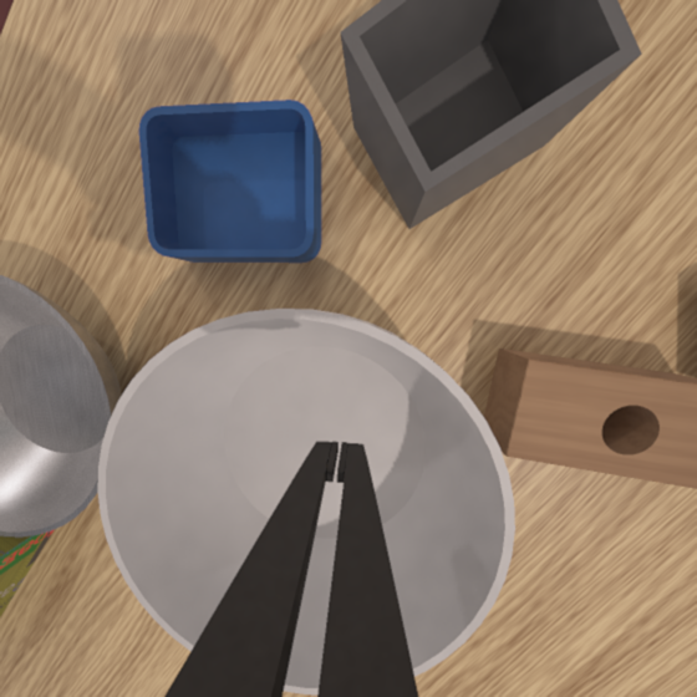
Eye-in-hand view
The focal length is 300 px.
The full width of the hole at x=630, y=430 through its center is 28 mm.
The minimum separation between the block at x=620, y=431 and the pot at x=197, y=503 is 16 mm.
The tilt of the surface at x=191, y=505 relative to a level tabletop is 69°.
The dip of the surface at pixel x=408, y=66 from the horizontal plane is 90°.
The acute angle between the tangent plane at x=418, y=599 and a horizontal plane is 82°.
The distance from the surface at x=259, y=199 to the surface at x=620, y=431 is 262 mm.
